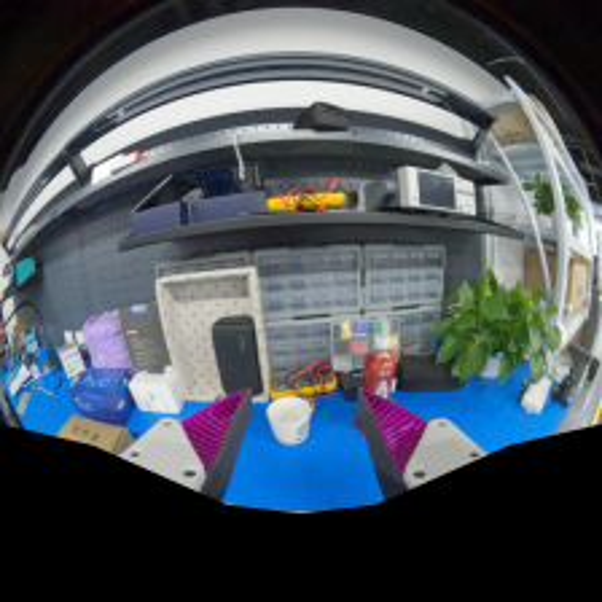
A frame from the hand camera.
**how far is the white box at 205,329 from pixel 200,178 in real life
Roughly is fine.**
The actual distance between pixel 200,178 and the white box at 205,329 is close to 423 millimeters.

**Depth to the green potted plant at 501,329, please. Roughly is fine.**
The green potted plant at 501,329 is at a depth of 439 millimeters.

